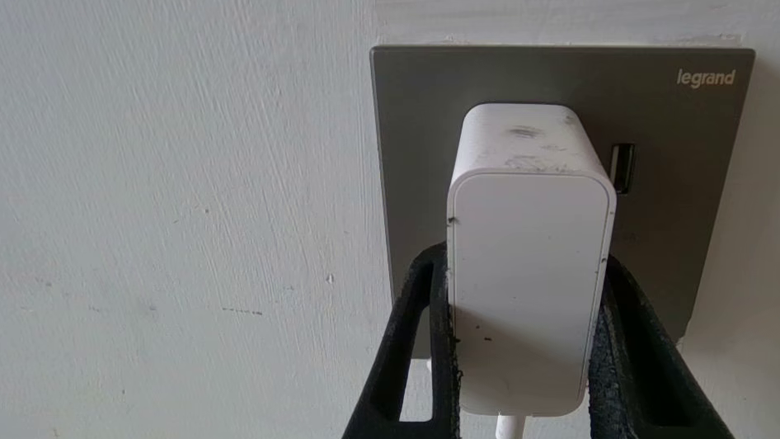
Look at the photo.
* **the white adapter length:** 71 millimeters
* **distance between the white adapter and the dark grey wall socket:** 59 millimeters
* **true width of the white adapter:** 30 millimeters
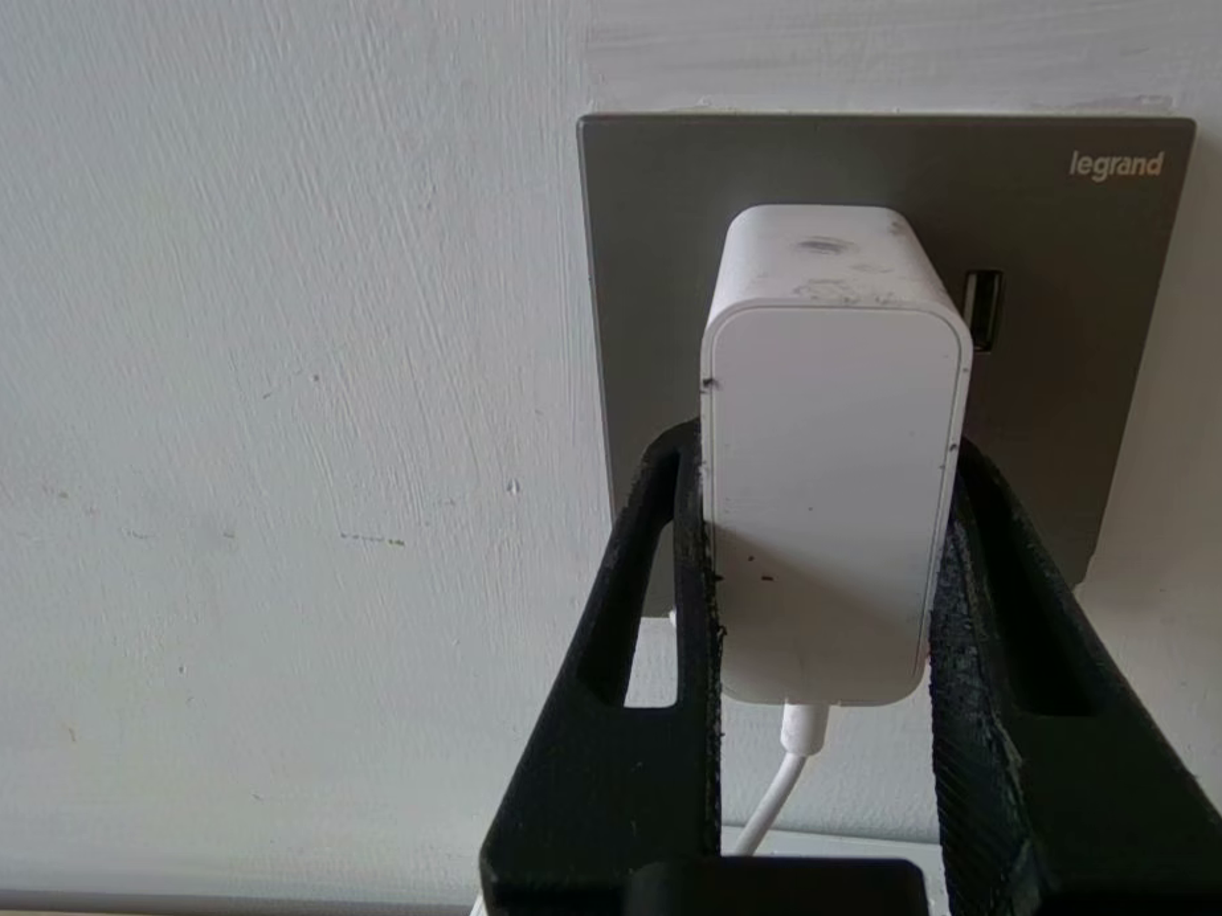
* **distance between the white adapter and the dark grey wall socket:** 59 millimeters
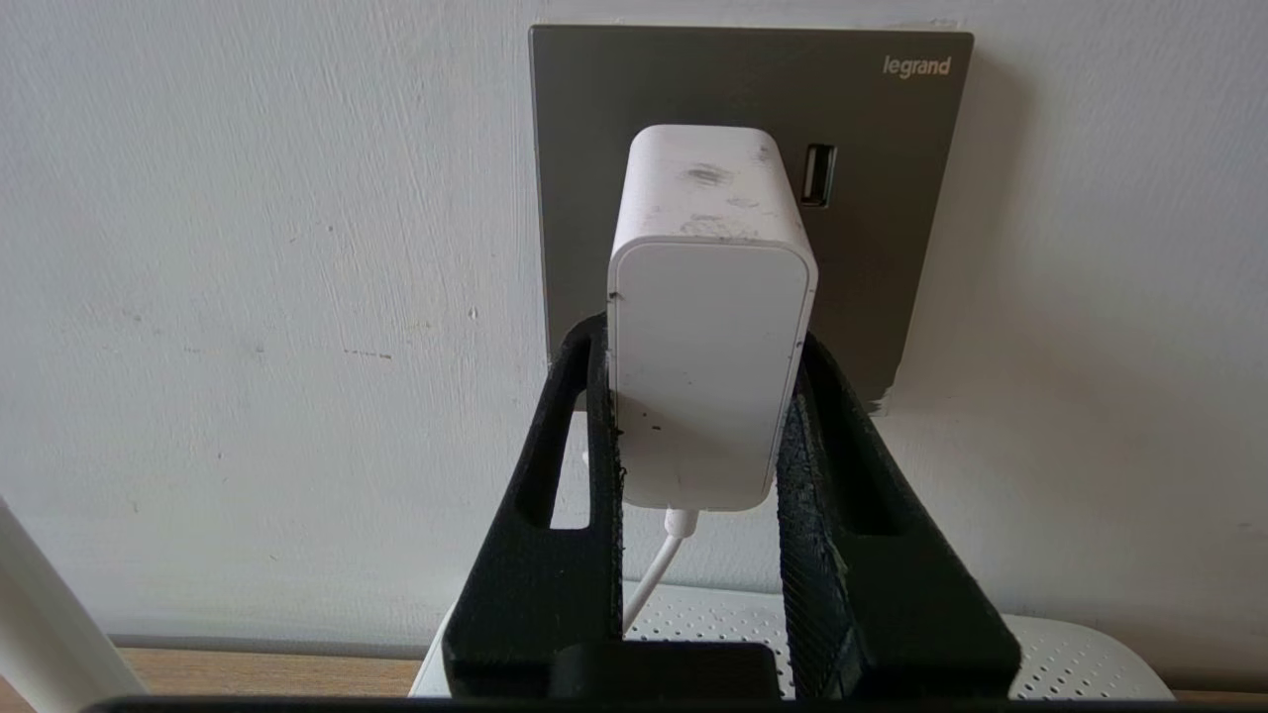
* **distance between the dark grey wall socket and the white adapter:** 68 millimeters
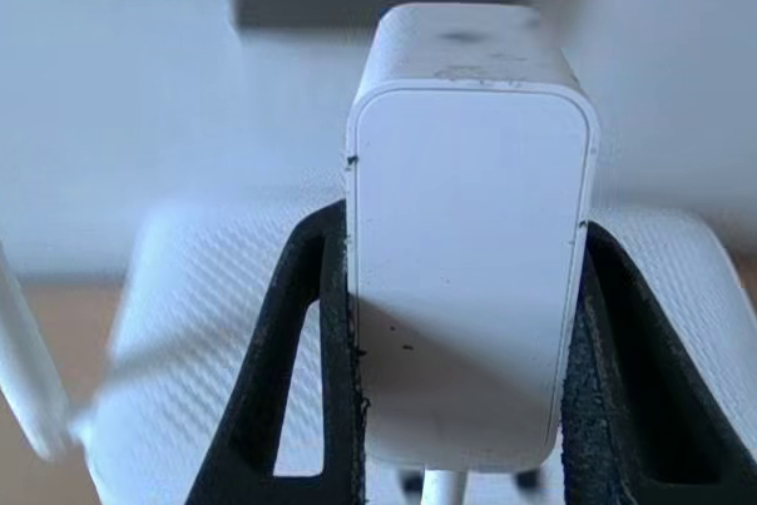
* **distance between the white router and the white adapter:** 198 millimeters
